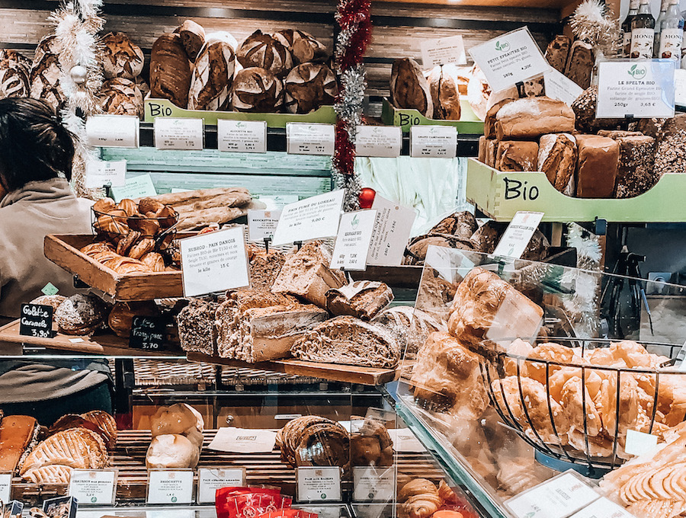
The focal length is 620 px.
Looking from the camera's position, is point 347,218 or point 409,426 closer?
point 409,426

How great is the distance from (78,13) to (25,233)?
3.29ft

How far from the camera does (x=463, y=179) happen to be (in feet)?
9.57

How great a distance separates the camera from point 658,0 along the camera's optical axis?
7.98ft

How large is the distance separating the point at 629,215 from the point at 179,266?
129 cm

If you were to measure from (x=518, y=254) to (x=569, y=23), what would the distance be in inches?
63.7

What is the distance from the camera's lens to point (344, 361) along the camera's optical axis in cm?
135

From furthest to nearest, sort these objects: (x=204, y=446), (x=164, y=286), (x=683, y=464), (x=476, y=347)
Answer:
(x=204, y=446), (x=164, y=286), (x=476, y=347), (x=683, y=464)

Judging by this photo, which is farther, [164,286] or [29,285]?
[29,285]

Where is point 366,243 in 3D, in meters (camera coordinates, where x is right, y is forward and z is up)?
(0.05, 1.45, 0.04)

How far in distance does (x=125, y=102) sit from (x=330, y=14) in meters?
1.03

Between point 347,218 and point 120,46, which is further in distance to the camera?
point 120,46

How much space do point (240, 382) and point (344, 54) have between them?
143 cm

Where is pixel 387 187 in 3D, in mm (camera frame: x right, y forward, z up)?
(213, 2949, 340)

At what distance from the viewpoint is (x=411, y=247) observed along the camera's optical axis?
2.30 m

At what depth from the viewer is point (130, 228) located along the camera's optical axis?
1.67 m

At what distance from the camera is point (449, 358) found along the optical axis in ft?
3.34

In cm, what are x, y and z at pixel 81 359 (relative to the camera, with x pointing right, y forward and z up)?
(-77, 182, -29)

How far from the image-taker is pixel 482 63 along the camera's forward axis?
1793 millimetres

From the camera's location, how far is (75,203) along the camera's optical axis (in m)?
2.41

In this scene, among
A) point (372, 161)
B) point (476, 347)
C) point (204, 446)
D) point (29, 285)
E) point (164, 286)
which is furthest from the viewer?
point (372, 161)

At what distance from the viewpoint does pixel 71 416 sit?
188cm

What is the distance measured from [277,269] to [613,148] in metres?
1.02
